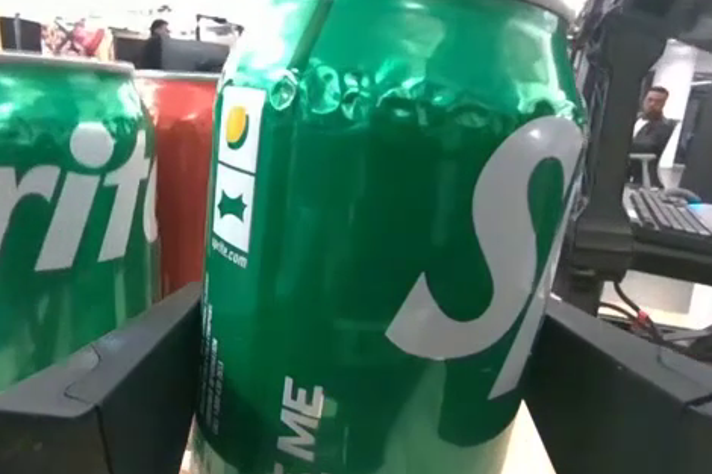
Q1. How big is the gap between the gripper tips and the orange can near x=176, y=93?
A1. 10.7 cm

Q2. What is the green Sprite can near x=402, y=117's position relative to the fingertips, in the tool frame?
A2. Right 0.1 cm, then up 4.6 cm, then back 3.3 cm

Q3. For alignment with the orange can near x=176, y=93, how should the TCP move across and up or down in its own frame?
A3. Left 5.9 cm, then up 3.8 cm

